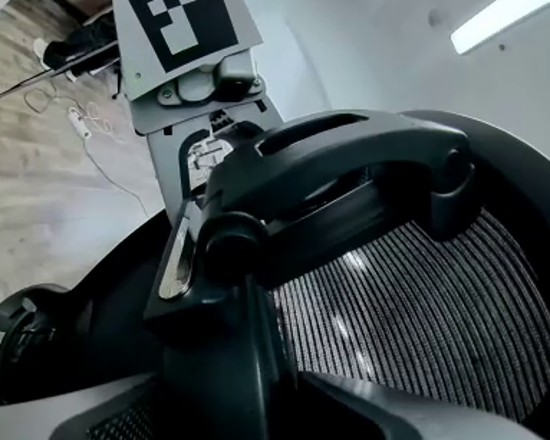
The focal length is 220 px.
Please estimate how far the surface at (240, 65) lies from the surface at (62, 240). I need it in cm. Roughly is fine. roughly 176 cm
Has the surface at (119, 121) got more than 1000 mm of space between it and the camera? yes
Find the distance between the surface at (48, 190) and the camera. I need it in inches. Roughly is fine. About 42 in.
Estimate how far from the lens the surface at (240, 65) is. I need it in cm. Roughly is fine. Roughly 14 cm from the viewpoint.
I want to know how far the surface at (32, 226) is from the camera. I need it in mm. 870 mm from the camera.
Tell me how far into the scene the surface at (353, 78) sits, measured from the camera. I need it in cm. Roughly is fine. Maybe 316 cm.
